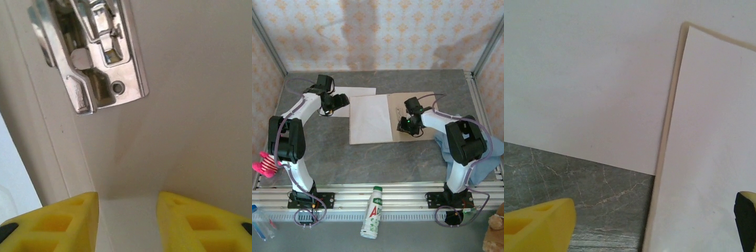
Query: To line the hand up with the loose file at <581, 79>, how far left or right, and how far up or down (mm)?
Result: 56 millimetres to the left, 36 millimetres up
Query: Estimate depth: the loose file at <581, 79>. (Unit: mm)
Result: approximately 156 millimetres
